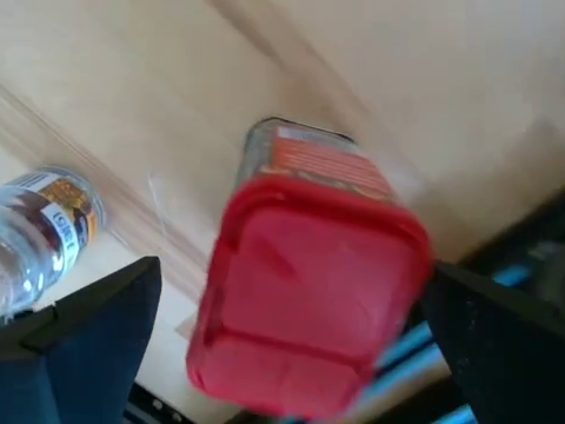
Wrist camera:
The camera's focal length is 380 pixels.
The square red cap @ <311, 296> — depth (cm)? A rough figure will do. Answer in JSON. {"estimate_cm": 9}
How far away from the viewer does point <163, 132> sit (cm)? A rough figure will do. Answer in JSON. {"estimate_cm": 16}
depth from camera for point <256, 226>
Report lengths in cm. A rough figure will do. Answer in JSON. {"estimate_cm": 8}
